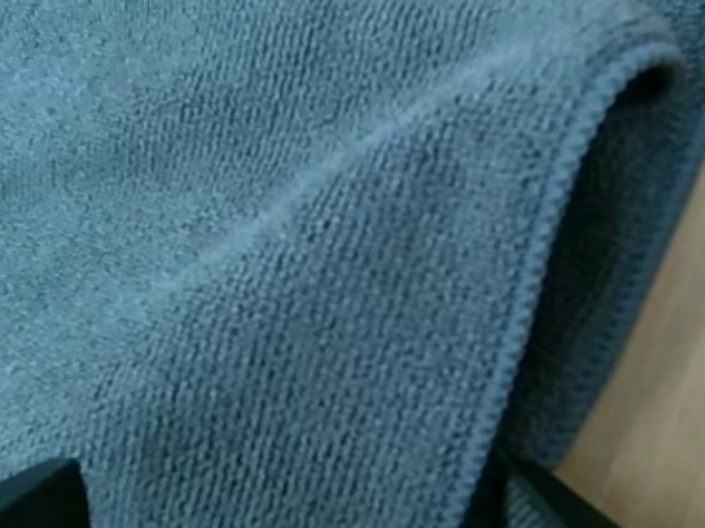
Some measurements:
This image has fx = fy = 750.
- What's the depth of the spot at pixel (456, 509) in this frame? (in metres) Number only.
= 0.108
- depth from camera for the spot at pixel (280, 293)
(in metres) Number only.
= 0.121
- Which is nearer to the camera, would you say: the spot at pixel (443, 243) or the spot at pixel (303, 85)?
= spot at pixel (443, 243)
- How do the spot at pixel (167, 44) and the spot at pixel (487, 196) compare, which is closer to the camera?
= spot at pixel (487, 196)
